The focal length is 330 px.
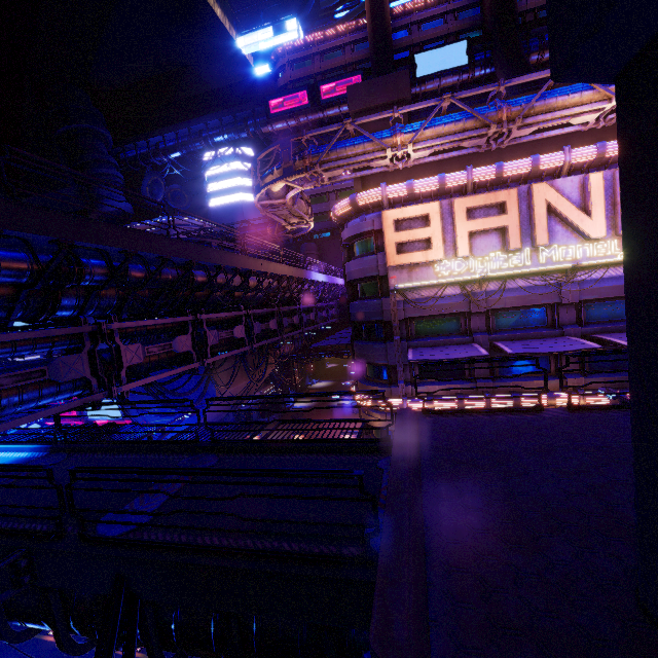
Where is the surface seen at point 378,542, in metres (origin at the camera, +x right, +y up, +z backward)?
(0.73, -3.11, -4.79)

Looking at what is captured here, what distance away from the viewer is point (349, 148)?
1769 centimetres

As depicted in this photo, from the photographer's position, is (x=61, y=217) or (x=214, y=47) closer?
(x=61, y=217)

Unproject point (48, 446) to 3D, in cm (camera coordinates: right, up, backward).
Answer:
(-874, -367, -1026)

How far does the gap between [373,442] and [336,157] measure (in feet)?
52.1

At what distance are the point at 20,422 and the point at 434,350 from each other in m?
18.0

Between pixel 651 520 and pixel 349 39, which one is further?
pixel 349 39

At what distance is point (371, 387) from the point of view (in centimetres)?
2345

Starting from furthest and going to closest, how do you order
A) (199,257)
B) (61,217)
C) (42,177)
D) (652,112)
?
(42,177)
(199,257)
(61,217)
(652,112)

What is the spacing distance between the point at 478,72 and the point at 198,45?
54.3 metres

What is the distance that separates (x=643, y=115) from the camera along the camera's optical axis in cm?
229

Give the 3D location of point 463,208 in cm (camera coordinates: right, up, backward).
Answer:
(765, 688, -1875)

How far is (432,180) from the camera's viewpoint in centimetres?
1981

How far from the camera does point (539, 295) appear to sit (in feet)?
65.0

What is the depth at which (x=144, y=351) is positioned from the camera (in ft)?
41.1

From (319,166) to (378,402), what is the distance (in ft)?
49.6

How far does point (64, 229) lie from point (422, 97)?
170 ft

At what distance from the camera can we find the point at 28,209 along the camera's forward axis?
730cm

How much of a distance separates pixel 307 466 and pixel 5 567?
5.42 m

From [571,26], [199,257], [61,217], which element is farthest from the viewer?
[199,257]

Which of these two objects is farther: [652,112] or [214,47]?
[214,47]

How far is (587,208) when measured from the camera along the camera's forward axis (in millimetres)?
17562

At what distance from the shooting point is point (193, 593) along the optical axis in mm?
4676
